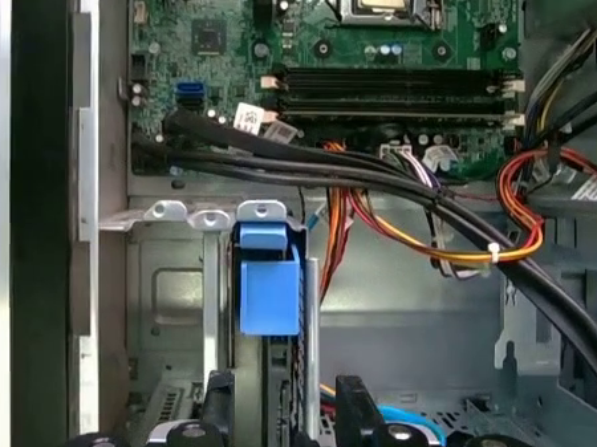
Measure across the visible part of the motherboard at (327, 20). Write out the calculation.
Physical span ≈ 24.6 cm
Edges: (132, 20), (518, 20)
Span in the image = 518 - 132 = 386 px
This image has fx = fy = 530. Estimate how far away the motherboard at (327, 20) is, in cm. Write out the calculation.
Distance = focal length × physical span / span in the image = 530 × 24.6 / 386 = 33.8 cm
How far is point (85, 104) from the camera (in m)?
0.18
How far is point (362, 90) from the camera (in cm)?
32.5
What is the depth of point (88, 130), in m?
0.18
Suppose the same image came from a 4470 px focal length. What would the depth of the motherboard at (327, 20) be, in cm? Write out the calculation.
Distance = focal length × physical span / span in the image = 4470 × 24.6 / 386 = 284.9 cm
